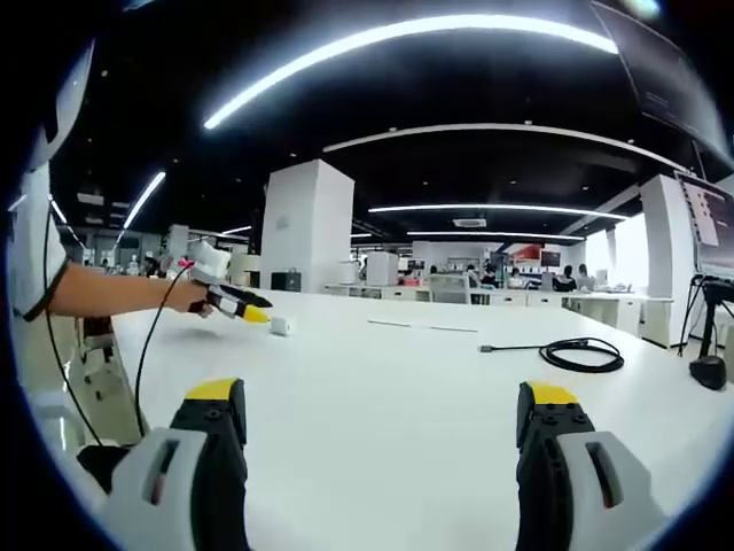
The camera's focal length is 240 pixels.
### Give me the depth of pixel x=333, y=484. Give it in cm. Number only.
10

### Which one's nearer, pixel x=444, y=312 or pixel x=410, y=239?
pixel x=444, y=312

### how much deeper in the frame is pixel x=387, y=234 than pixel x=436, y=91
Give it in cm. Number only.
364

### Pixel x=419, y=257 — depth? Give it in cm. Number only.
556

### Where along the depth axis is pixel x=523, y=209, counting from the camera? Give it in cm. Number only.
449

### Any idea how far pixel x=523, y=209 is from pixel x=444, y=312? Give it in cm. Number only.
493

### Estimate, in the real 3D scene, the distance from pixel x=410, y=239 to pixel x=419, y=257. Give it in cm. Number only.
48

